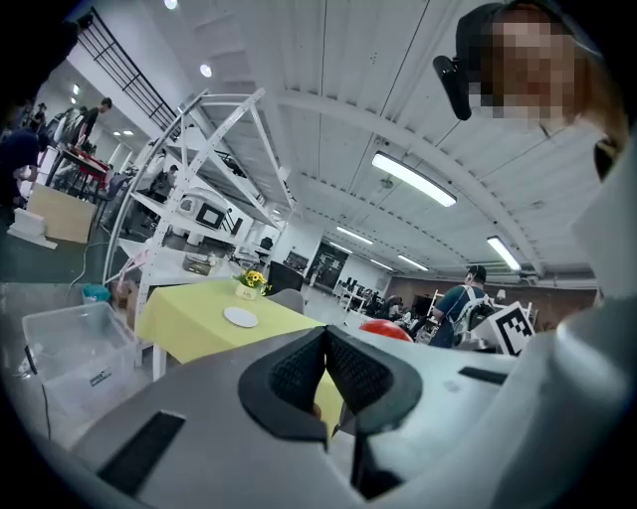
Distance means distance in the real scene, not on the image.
> If I drew a straight line from pixel (197, 167) to pixel (438, 214), how long would it be? Write numbers in words.
eleven feet
> Check whether the camera can see a plate.
yes
> In this image, which is closer: pixel (390, 252) or pixel (350, 150)?
pixel (350, 150)
